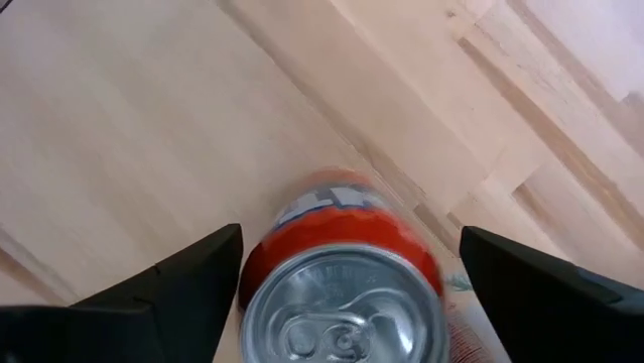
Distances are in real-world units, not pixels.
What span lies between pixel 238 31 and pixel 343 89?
8.2 centimetres

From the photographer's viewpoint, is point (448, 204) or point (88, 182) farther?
point (448, 204)

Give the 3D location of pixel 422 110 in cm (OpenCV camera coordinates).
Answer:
(7.4, -5.2, 23.8)

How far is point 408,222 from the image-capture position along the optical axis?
25.2 centimetres

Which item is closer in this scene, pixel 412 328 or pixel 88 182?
pixel 412 328

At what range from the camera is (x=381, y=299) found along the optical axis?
8.3 cm

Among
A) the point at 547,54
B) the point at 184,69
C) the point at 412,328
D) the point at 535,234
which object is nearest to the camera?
the point at 412,328

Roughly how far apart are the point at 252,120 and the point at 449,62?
0.481 ft

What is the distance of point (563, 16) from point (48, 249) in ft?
1.254

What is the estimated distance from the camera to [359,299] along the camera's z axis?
0.272ft

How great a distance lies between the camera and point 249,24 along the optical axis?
0.754 ft

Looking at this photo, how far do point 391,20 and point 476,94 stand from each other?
8.1 cm

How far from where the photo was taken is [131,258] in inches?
8.37

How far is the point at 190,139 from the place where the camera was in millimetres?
200

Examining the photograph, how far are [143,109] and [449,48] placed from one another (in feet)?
0.681

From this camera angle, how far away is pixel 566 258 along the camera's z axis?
0.834 ft

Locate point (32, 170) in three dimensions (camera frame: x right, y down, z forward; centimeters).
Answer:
(-17.9, -0.7, 20.4)

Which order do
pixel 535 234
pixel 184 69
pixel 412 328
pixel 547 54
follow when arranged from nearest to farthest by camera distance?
pixel 412 328 → pixel 184 69 → pixel 547 54 → pixel 535 234

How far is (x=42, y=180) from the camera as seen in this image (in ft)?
0.672

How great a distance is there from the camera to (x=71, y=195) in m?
0.206

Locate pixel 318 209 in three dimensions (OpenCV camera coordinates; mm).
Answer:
(-1, 8, 99)

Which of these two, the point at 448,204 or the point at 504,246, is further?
the point at 448,204

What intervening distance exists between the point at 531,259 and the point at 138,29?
8.70 inches
